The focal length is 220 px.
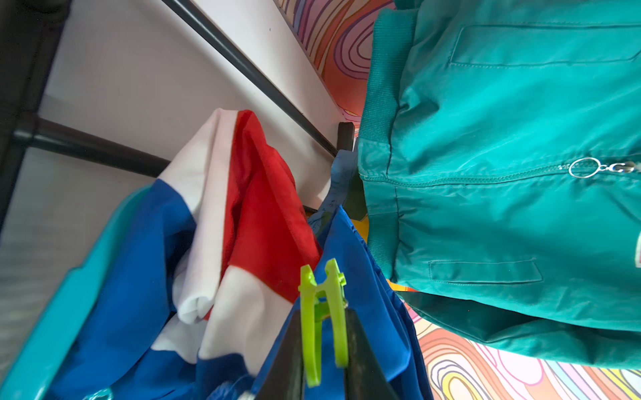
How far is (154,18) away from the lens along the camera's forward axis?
0.228 m

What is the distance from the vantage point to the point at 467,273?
25.2 cm

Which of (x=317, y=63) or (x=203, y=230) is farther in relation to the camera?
(x=317, y=63)

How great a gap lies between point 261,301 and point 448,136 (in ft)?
0.691

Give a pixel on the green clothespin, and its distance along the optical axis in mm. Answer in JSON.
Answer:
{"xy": [322, 311], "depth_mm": 85}

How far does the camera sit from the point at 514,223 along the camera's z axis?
0.270 meters

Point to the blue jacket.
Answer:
(131, 277)

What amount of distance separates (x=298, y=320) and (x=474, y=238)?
279 mm

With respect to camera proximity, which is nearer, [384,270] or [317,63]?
[384,270]

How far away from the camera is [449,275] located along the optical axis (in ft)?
0.837

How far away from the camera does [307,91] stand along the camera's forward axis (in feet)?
1.640

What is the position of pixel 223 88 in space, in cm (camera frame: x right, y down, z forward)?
(-13.3, -13.8, 30.3)

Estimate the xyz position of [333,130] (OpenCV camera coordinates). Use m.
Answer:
(0.032, -0.174, 0.626)

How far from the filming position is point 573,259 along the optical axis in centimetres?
24.9

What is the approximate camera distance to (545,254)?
0.254 meters

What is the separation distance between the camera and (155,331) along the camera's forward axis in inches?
6.27

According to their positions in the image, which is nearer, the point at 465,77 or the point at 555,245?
the point at 465,77

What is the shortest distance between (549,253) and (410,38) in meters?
0.271
